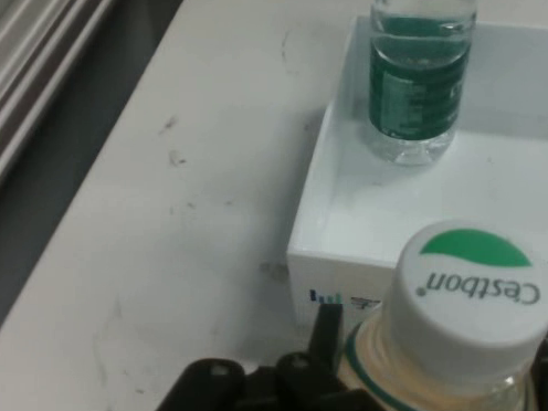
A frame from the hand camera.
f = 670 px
<question>What is the distance between the camera and the spot at (144, 365)?
Options: 1.379m | 0.731m | 0.387m</question>
<answer>0.387m</answer>
<question>From this vantage point, how far off is the spot at (270, 234)?
Options: 0.435m | 0.104m | 0.051m | 0.213m</question>
<answer>0.435m</answer>
<question>Based on this photo, what's the distance between the spot at (270, 234) and the spot at (388, 78)?
Options: 0.082m | 0.124m</question>
<answer>0.124m</answer>
<question>How far does the camera sit from the spot at (178, 286)?
Options: 0.192m | 0.418m</question>
<answer>0.418m</answer>
<question>Tell me how far into the scene the spot at (256, 105) sits, measured from the camera.
Options: 0.853m | 0.511m</question>
<answer>0.511m</answer>
<question>The spot at (480, 290) and the spot at (388, 78): which is further from the camera?
Options: the spot at (388, 78) | the spot at (480, 290)</question>
<answer>the spot at (388, 78)</answer>
<question>The spot at (545, 99) from the spot at (480, 290), distance?
Options: 0.205m | 0.359m | 0.117m | 0.067m</question>
<answer>0.359m</answer>
<question>How far away from the viewer does the spot at (545, 99) sit?
Options: 0.272m | 0.454m | 0.163m</question>
<answer>0.454m</answer>
